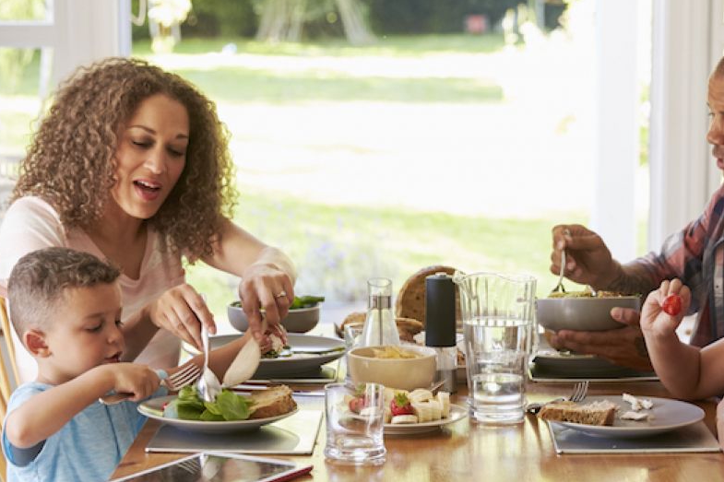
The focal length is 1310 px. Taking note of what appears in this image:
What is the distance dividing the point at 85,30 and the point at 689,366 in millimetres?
2123

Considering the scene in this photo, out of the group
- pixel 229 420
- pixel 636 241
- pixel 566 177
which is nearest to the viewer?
pixel 229 420

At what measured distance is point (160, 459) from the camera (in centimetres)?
161

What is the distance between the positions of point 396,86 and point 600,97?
404 cm

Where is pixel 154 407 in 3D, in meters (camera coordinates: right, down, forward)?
(-0.28, 0.23, 1.79)

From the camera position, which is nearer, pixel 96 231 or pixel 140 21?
pixel 96 231

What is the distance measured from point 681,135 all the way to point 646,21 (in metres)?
0.37

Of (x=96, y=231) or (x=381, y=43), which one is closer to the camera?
(x=96, y=231)

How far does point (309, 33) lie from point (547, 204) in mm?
1747

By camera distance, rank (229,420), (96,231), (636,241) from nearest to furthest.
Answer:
(229,420) → (96,231) → (636,241)

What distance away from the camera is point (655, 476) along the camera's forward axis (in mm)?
1513

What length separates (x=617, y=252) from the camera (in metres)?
3.65

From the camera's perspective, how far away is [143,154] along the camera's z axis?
2363 millimetres

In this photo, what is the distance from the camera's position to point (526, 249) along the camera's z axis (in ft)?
22.8

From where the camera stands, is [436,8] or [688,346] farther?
[436,8]

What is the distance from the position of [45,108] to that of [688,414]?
2.24m

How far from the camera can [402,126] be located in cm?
749

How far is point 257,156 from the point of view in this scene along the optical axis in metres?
7.21

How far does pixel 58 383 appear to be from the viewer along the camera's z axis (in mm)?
1911

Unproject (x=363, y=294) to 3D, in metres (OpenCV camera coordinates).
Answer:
(0.01, 0.20, 4.82)

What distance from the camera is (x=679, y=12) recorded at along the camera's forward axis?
341 cm

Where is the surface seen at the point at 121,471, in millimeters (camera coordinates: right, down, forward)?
(-283, 272, 1556)

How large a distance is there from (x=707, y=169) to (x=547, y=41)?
10.4ft
